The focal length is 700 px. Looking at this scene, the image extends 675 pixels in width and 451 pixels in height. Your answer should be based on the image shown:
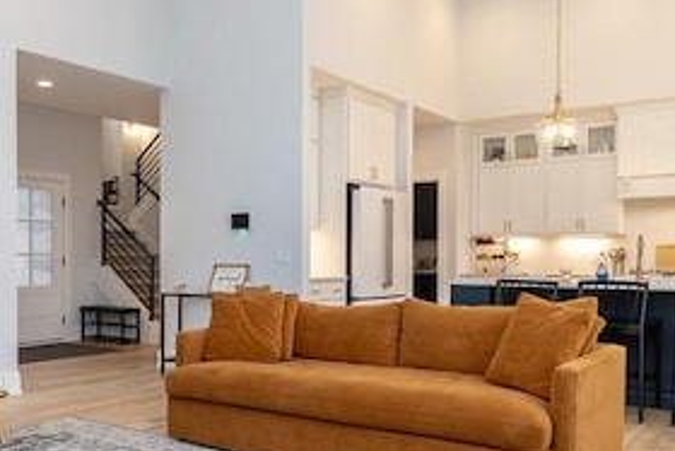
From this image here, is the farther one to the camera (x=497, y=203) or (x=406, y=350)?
(x=497, y=203)

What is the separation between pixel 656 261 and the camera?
7957 mm

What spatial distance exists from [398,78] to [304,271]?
2685 millimetres

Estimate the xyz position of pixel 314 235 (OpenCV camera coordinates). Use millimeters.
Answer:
(-241, 118, 6836)

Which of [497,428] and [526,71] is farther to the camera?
[526,71]

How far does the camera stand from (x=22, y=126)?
27.9 feet

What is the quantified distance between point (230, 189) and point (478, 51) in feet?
13.1

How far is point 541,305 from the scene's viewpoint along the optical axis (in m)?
3.65

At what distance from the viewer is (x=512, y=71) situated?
28.7 ft

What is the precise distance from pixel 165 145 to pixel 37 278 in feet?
10.0

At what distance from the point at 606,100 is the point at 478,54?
1.69 m

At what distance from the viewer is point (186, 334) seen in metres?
4.39

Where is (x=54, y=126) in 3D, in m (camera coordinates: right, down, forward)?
(-3.67, -1.25, 8.90)

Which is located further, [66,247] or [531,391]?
[66,247]

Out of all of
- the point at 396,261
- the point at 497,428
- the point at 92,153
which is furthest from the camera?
the point at 92,153

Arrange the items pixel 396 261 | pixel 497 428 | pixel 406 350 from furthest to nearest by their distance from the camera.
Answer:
pixel 396 261 → pixel 406 350 → pixel 497 428

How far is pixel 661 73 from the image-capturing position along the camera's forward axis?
780cm

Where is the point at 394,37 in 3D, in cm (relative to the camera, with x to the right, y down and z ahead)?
(58, -197, 769)

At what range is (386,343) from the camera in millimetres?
4199

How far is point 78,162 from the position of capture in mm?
9230

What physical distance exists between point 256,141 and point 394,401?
373 cm

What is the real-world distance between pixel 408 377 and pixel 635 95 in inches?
218

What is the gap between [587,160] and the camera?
8412 millimetres
